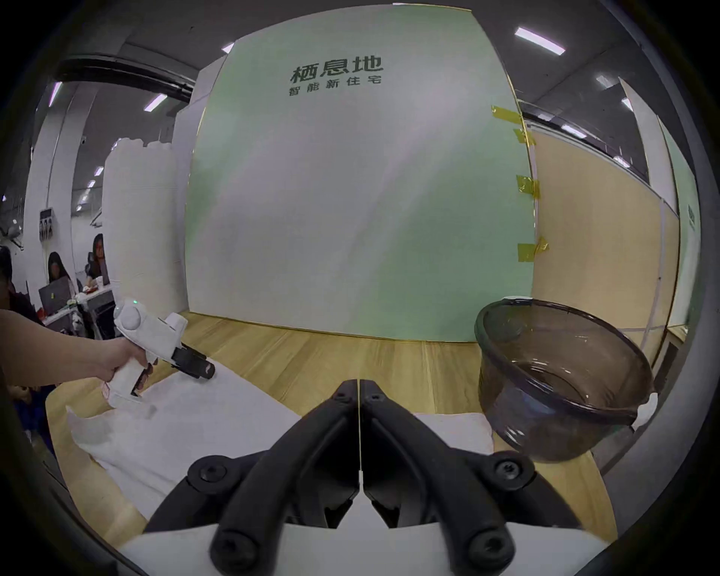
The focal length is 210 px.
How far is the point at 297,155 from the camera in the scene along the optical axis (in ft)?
1.672

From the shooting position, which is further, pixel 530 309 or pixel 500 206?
pixel 500 206

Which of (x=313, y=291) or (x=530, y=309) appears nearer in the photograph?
(x=530, y=309)

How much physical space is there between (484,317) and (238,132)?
2.891 ft

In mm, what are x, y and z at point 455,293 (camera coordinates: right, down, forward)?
(241, 13, 505)

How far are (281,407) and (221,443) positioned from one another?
123mm

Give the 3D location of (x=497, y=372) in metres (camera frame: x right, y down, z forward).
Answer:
(0.181, 0.111, 0.229)

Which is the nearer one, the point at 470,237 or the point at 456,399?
the point at 456,399

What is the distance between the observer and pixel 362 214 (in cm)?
51.1

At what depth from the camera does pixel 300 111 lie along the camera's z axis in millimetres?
484

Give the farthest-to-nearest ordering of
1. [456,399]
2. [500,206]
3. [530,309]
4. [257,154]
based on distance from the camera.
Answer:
[257,154]
[500,206]
[530,309]
[456,399]

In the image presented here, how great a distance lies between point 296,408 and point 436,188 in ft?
1.848

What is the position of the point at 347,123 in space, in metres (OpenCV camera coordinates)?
(-0.034, -0.456, 0.474)

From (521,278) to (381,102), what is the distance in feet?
2.035

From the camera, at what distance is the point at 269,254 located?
1.868ft

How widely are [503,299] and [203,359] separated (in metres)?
0.662

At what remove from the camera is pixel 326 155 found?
49.9cm

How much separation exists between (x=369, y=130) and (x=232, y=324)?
0.706m

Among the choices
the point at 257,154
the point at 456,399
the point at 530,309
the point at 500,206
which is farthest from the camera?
the point at 257,154

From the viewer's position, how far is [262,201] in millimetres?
547

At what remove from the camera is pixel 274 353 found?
477 mm

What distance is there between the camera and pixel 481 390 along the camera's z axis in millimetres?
316

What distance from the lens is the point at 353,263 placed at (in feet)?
1.757
